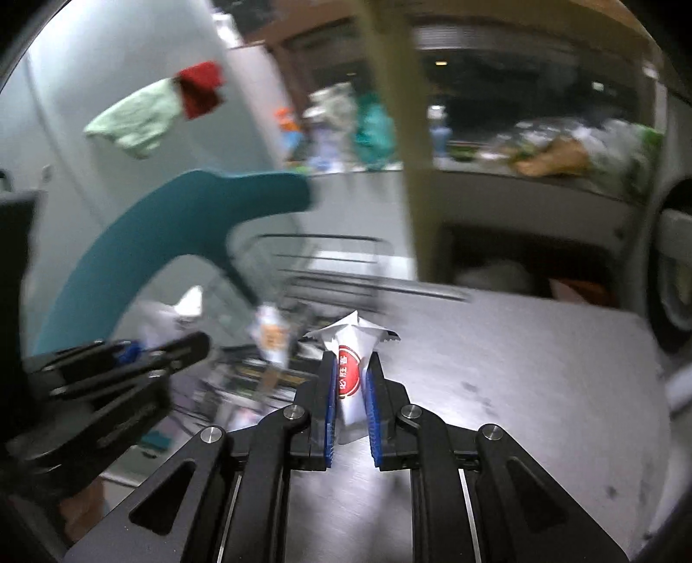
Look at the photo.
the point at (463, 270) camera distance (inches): 34.3
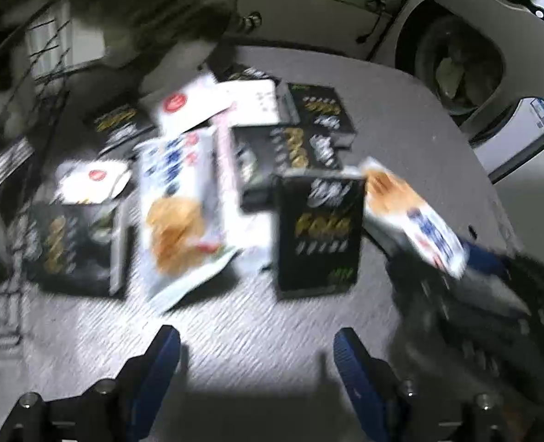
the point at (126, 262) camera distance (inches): 5.7
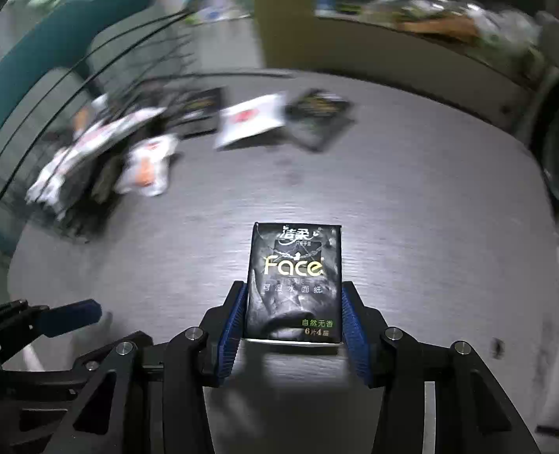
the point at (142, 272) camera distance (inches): 6.8
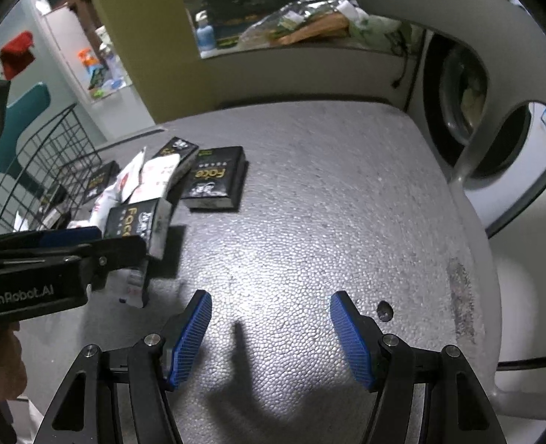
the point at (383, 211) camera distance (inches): 7.1
